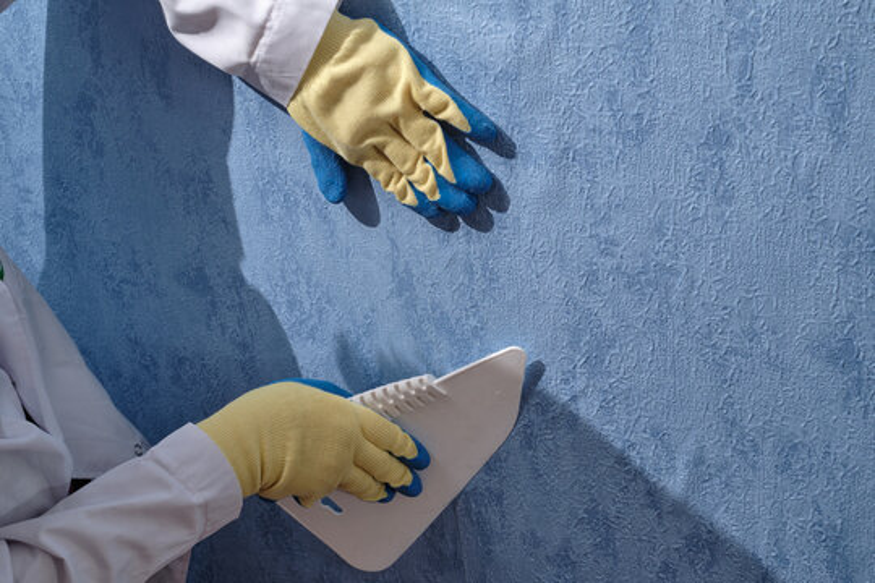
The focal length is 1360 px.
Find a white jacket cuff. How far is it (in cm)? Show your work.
Pixel: (201, 475)
Edge pixels: (172, 433), (232, 519)
Size in pixels = √((232 - 172)² + (519 - 433)²) = 105 px
Actual size ≈ 7.7 cm
Depth = focal length · actual size / size in pixels = 1360 · 7.7 / 105 = 99.7 cm
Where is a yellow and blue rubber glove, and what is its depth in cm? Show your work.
Pixel: (315, 444)
Edge pixels: (198, 423), (426, 465)
Size in pixels = √((426 - 198)² + (465 - 423)²) = 232 px
Actual size ≈ 18.0 cm
Depth = focal length · actual size / size in pixels = 1360 · 18.0 / 232 = 105.5 cm
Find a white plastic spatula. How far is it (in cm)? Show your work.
Pixel: (452, 449)
Edge pixels: (339, 553), (520, 348)
Size in pixels = √((520 - 339)² + (553 - 348)²) = 273 px
Actual size ≈ 22.6 cm
Depth = focal length · actual size / size in pixels = 1360 · 22.6 / 273 = 112.6 cm
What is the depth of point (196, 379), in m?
1.26
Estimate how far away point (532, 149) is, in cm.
101.8
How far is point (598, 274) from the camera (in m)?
1.02
